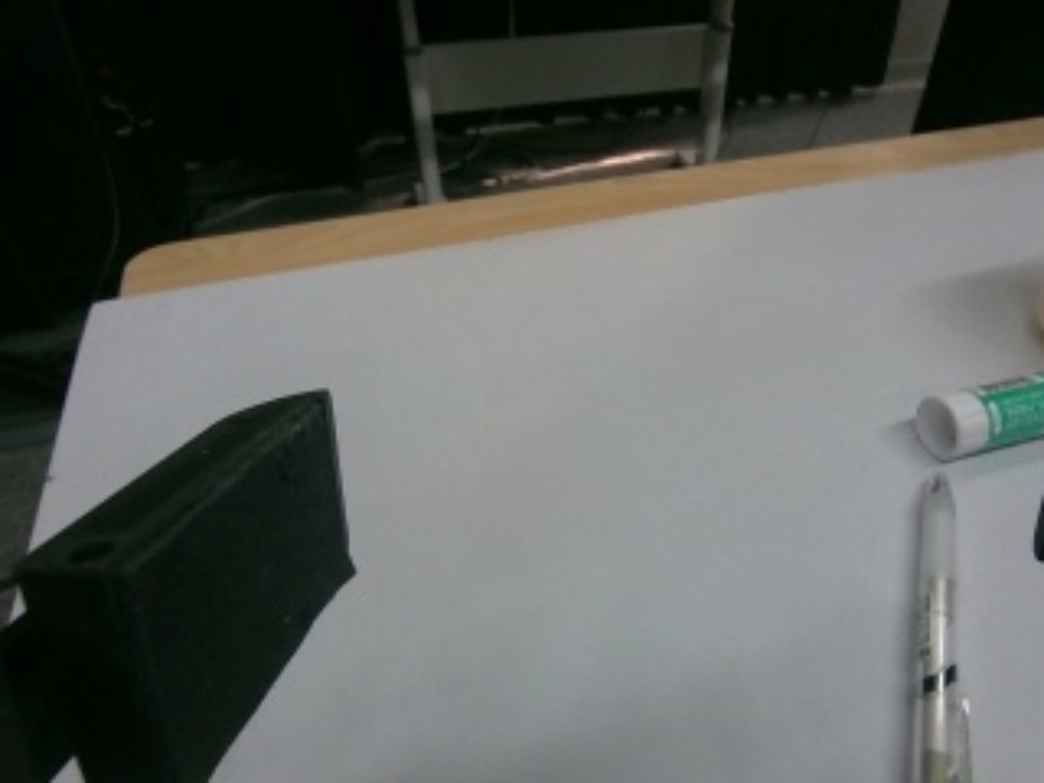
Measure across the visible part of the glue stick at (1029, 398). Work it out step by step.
Real size ≈ 2.3 cm
Edge pixels: (1025, 378), (1038, 435)
Size in pixels = √((1038 - 1025)² + (435 - 378)²) = 58 px
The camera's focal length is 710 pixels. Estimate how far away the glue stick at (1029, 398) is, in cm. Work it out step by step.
Depth = focal length · real size / size in pixels = 710 · 2.3 / 58 = 28.2 cm
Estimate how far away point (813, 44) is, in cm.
234.6
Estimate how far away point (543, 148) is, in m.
2.09
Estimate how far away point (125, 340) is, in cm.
32.7
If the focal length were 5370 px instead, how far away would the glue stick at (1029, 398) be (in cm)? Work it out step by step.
Depth = focal length · real size / size in pixels = 5370 · 2.3 / 58 = 212.9 cm
